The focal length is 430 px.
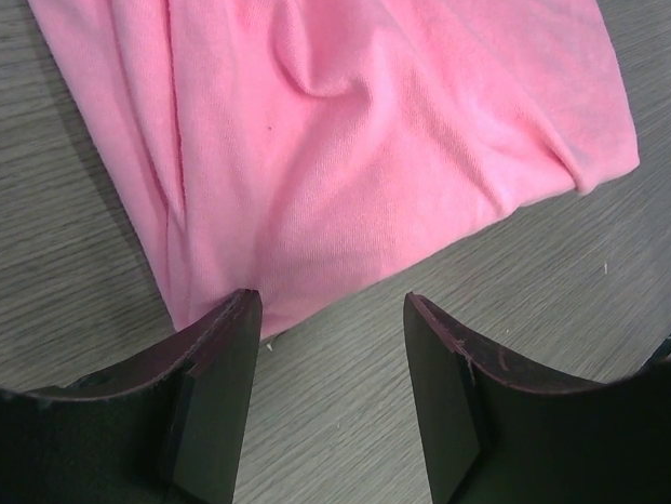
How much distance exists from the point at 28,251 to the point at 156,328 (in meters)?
0.044

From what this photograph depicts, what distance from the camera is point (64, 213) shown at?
0.130 m

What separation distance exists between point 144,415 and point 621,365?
0.351 meters

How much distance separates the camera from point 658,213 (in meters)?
0.332

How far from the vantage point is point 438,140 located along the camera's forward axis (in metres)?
0.151

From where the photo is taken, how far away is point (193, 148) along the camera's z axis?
12.8 cm

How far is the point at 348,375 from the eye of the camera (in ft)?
0.611

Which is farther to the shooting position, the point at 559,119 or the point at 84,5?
the point at 559,119

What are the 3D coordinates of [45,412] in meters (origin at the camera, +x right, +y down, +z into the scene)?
(-0.030, 0.017, 0.044)

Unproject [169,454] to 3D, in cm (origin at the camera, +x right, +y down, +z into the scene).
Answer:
(-2.8, 3.4, 7.0)

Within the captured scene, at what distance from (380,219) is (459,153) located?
0.038 meters

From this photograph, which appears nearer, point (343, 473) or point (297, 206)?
point (297, 206)

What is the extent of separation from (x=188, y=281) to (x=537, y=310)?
0.209m

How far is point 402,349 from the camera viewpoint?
202 millimetres

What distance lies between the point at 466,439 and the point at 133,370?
64mm

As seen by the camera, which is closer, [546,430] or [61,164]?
[546,430]

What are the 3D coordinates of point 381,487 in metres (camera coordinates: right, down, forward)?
(0.022, 0.110, 0.198)

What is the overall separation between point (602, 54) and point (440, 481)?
196mm

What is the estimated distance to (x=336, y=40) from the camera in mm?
138

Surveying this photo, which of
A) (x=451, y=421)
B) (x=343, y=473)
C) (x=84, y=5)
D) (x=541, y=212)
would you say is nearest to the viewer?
(x=451, y=421)

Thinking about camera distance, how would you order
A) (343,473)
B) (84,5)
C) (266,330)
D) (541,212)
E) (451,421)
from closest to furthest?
(451,421)
(84,5)
(266,330)
(343,473)
(541,212)

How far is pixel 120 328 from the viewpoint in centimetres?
13.9

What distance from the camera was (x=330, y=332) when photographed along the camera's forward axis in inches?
7.12
